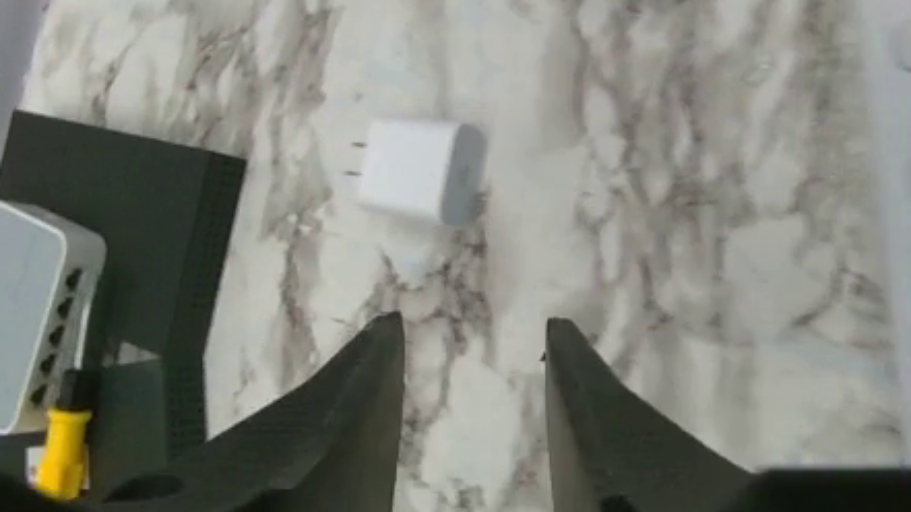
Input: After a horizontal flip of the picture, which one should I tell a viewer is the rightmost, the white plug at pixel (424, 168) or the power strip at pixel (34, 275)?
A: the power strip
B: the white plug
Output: A
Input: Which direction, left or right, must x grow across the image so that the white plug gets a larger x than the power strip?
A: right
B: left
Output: A
